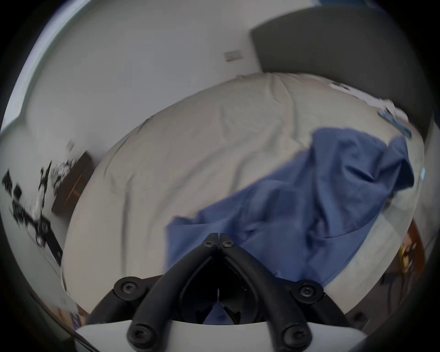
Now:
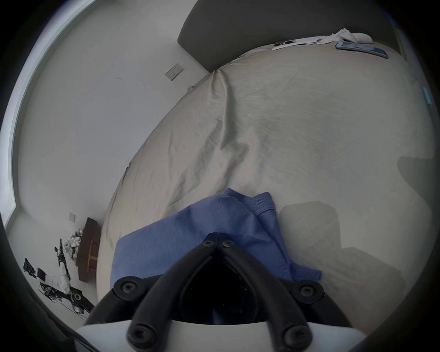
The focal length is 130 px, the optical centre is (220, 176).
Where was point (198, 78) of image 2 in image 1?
[251, 71]
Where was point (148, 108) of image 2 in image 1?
[194, 74]
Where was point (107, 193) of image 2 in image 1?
[116, 135]
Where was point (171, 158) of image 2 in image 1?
[226, 127]
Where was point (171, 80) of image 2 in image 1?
[226, 60]
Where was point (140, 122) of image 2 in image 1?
[180, 84]
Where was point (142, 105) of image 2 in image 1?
[189, 70]
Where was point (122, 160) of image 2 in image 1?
[146, 110]
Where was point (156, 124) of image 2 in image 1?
[194, 93]
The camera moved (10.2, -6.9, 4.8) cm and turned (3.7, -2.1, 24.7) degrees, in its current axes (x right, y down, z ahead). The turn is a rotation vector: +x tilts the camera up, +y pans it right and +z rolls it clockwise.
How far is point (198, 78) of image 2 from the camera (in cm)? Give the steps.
Match in image 1: (251, 71)
Lens distortion: too large to triangulate
Depth by eye ≈ 105.9 cm
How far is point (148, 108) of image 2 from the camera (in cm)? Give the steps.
Match in image 1: (194, 74)
Lens distortion: too large to triangulate
Depth by eye ≈ 99.4 cm
